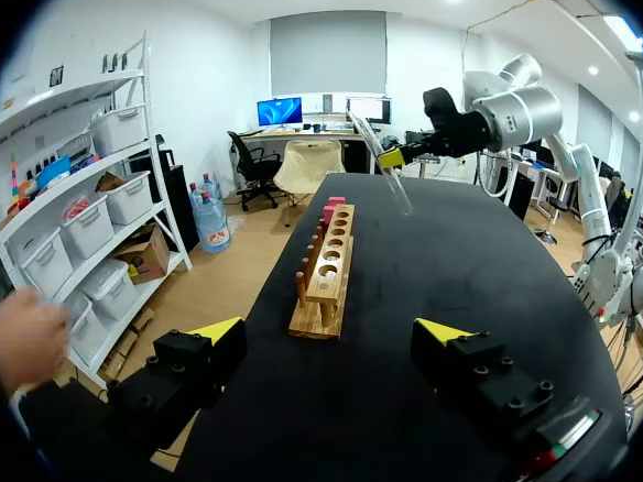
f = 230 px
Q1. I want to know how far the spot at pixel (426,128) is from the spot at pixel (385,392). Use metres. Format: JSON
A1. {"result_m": 3.19}

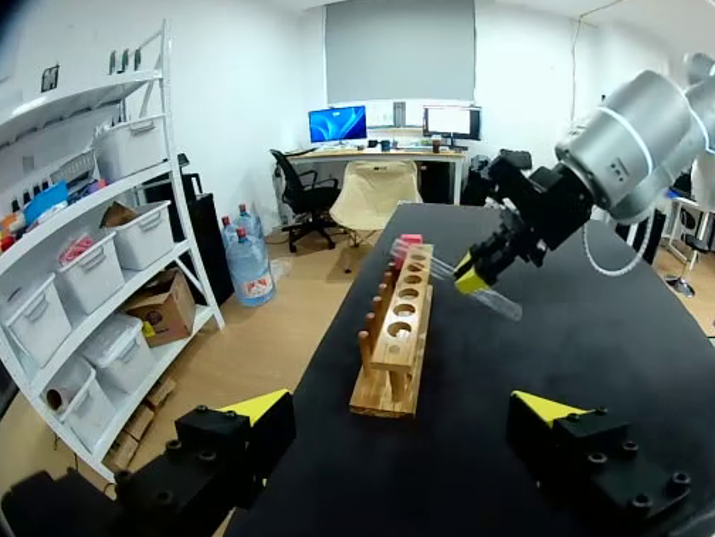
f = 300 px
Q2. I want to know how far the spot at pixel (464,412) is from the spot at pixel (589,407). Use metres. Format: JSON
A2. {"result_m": 0.15}

